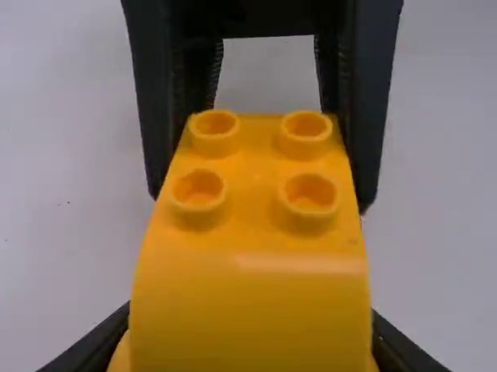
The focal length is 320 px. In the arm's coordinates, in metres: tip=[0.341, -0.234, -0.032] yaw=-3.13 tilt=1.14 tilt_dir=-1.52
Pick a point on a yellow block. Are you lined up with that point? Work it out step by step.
Yellow block: at (251, 319)
Where the gripper would land, going straight down: (243, 315)
Gap right in the picture ≈ 0.005 m
Gap up in the picture ≈ -0.018 m
Picture right, in the arm's axes = (cos(yaw), sin(yaw)) = (cos(-3.13), sin(-3.13)) = (-1.000, -0.012)
Picture up, in the arm's axes = (-sin(yaw), cos(yaw)) = (0.012, -1.000)
Move = gap right × picture right + gap up × picture up = 0.005 × (-1.000, -0.012) + (-0.018) × (0.012, -1.000) = (-0.005, 0.018) m
New position = tip + move = (0.341, -0.234) + (-0.005, 0.018) = (0.336, -0.216) m
Distance to move = √((-0.005)² + 0.018²) = 0.019 m
Lined up (within 0.02 m)? 0.019 < 0.02, so yes
